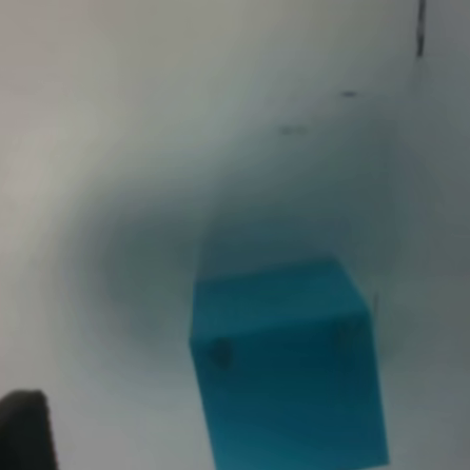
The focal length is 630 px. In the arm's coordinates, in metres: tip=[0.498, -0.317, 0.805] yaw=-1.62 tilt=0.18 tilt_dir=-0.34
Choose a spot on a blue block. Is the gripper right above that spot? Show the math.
Blue block: at (282, 348)
Spot straight below the gripper: (274, 376)
Error right in the picture ≈ 0.002 m
Error up in the picture ≈ 0.007 m
Picture right, in the arm's axes = (cos(yaw), sin(yaw)) = (cos(-1.62), sin(-1.62)) = (-0.049, -0.999)
Picture up, in the arm's axes = (-sin(yaw), cos(yaw)) = (0.999, -0.049)
Move = error right · picture right + error up · picture up = 0.002 · (-0.049, -0.999) + 0.007 · (0.999, -0.049) = (0.007, -0.002) m
Target = tip + move = (0.498, -0.317) + (0.007, -0.002) = (0.505, -0.319) m
Distance to move = √(0.007² + (-0.002)²) = 0.007 m
Lined up (within 0.02 m)? 0.007 < 0.02, so yes
